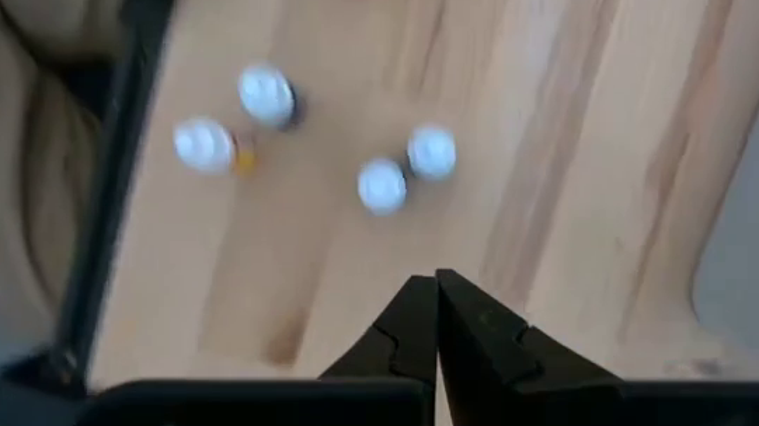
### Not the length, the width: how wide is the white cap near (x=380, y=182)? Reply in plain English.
The width of the white cap near (x=380, y=182) is 17 mm.

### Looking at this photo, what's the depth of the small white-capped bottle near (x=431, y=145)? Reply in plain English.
Along the camera's viewing axis, the small white-capped bottle near (x=431, y=145) is 157 mm out.

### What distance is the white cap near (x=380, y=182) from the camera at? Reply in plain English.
In this image, the depth of the white cap near (x=380, y=182) is roughly 158 mm.

